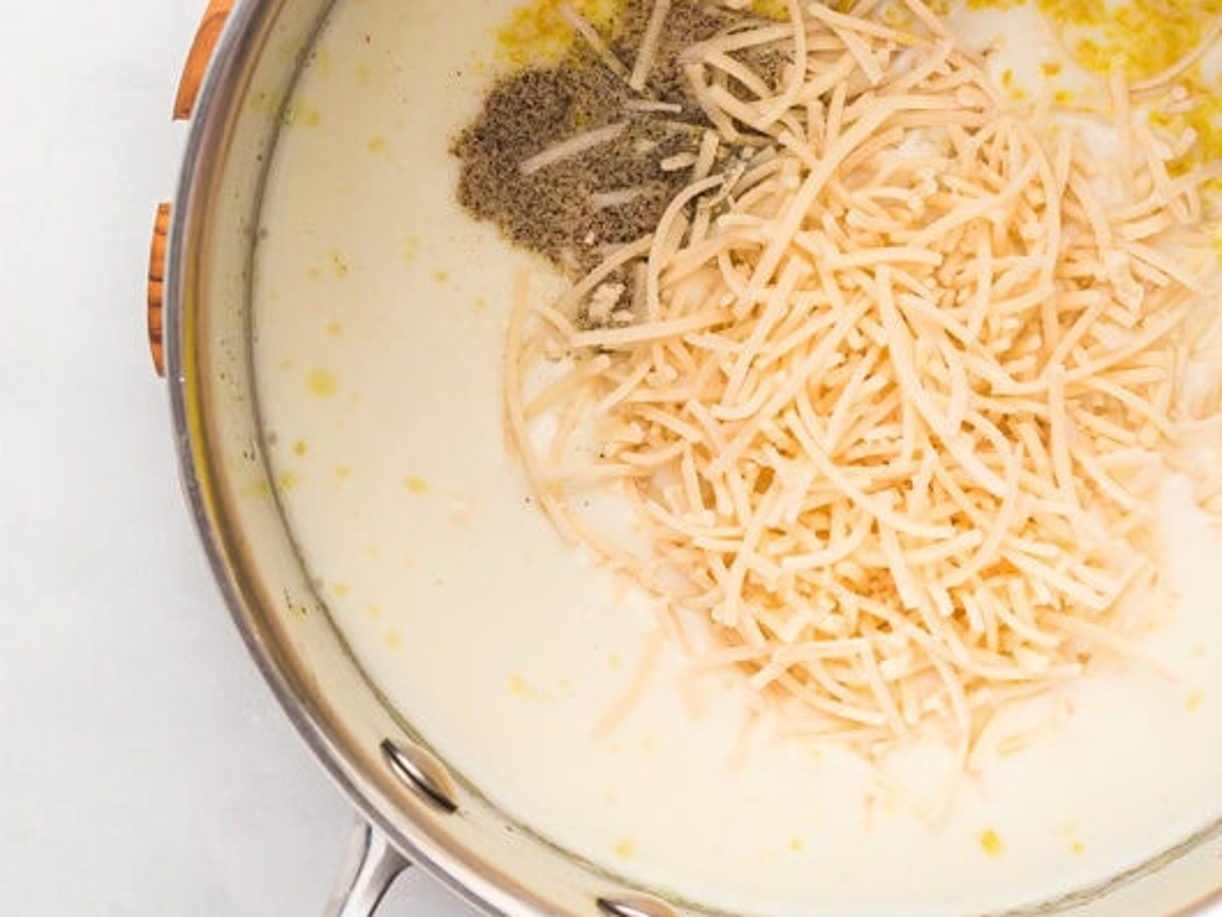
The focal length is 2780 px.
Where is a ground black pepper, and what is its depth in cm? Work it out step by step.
Position in the image: (587, 107)
Edge pixels: (488, 222), (751, 12)
Size in pixels = √((751 − 488)² + (222 − 12)²) = 337 px
Actual size ≈ 4.9 cm
Distance = focal length × actual size ÷ size in pixels = 2780 × 4.9 ÷ 337 = 40.4 cm
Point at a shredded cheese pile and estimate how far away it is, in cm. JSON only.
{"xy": [890, 373], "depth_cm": 39.8}
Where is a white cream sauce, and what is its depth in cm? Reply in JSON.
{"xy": [578, 631], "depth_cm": 40.6}
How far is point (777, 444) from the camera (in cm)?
40.0
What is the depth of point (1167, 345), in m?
0.40
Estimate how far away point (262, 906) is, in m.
0.44
